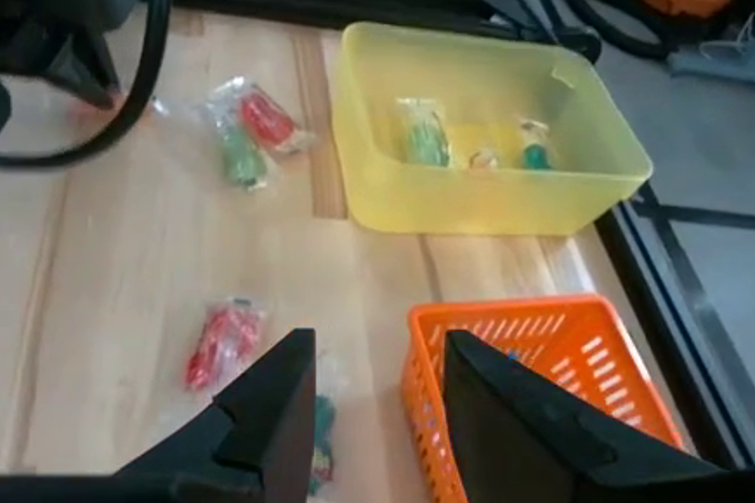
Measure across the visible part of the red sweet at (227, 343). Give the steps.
Real size ≈ 5.0 cm
Endpoints: (208, 389), (245, 301)
Apparent size = √((245 − 208)² + (389 − 301)²) = 95 px
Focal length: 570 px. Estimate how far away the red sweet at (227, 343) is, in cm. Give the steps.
Depth = focal length × real size ÷ apparent size = 570 × 5.0 ÷ 95 = 30.0 cm
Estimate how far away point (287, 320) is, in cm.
30.3
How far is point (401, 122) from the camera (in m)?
0.404
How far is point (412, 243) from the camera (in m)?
0.354
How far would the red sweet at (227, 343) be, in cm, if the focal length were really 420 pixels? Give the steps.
Depth = focal length × real size ÷ apparent size = 420 × 5.0 ÷ 95 = 22.1 cm
